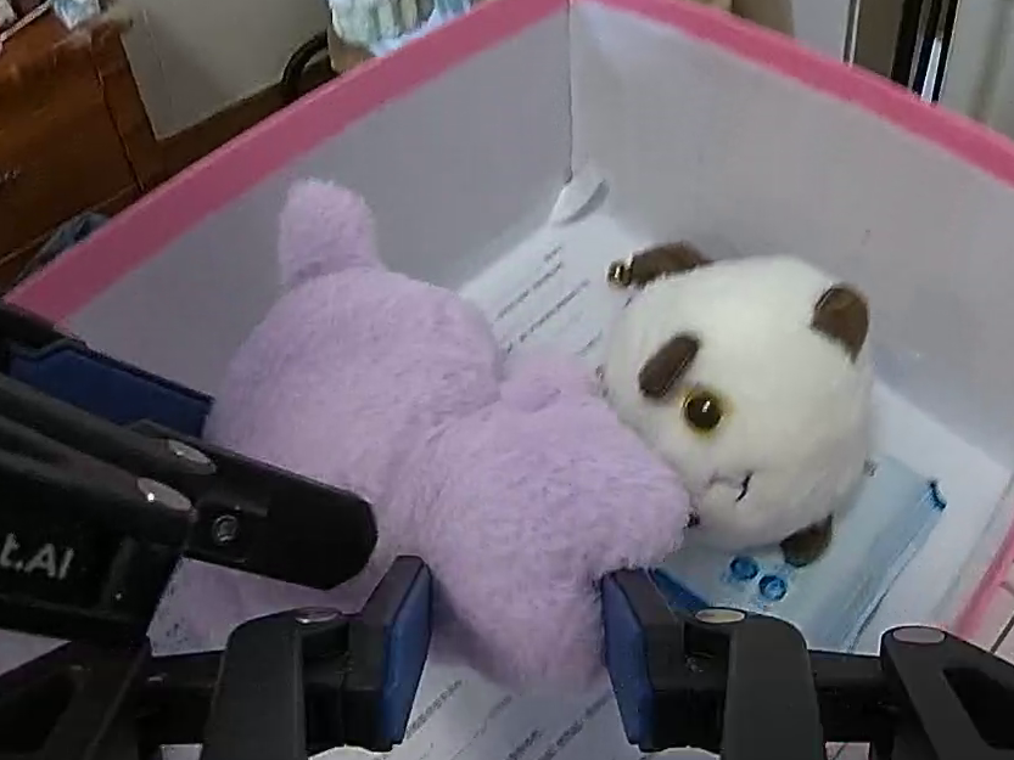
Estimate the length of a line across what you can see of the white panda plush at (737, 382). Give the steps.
True size ≈ 6.9 cm
Edges: (723, 544), (748, 258)
Size in the image = √((748 − 723)² + (544 − 258)²) = 287 px
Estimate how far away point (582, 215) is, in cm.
33.5
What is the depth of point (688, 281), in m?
0.22
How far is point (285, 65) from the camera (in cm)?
143.6
